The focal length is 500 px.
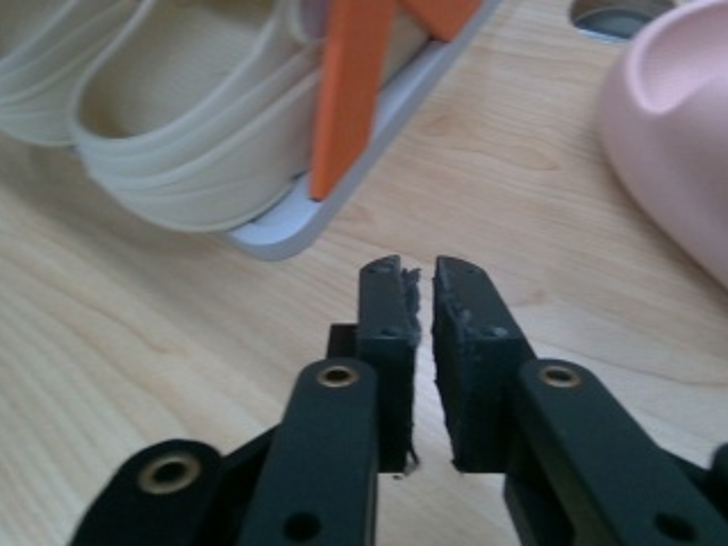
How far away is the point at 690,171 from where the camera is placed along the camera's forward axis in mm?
156

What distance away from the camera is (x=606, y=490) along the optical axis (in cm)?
5.1

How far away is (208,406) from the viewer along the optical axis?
19.1cm

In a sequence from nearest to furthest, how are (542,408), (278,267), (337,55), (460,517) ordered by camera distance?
(542,408) < (460,517) < (337,55) < (278,267)

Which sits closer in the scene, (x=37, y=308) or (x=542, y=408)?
(x=542, y=408)

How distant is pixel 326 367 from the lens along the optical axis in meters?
0.074

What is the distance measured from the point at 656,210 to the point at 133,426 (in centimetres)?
21.2

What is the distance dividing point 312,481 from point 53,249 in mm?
251

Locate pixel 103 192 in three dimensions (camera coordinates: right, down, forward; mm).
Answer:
(-137, -43, 263)

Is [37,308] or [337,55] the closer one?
[337,55]

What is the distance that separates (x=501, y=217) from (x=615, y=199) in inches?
1.77

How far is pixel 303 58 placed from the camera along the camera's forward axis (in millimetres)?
192

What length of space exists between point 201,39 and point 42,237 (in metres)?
0.130

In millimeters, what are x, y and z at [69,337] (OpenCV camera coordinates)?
(-130, 29, 222)

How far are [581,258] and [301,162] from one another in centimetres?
12.1

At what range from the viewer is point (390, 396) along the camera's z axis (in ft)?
0.259

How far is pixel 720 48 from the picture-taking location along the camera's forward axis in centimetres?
18.3

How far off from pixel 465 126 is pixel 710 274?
118 millimetres

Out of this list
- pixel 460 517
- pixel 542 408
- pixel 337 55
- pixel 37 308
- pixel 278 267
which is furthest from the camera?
pixel 37 308

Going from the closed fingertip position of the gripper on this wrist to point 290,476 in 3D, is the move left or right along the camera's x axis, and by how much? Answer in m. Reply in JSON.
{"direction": "left", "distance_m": 0.020}

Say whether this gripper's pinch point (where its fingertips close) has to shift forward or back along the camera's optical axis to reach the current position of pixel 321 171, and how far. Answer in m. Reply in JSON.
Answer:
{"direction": "forward", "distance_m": 0.090}

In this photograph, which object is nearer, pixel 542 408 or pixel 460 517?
pixel 542 408

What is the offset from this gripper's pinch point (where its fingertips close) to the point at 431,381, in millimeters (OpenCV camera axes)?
(12, 32, 64)

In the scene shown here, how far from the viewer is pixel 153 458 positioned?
60mm

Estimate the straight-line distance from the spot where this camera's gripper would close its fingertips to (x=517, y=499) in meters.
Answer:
0.049

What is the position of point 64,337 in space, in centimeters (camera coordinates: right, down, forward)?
(-13.3, 2.9, 22.3)

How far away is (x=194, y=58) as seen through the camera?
0.225 meters
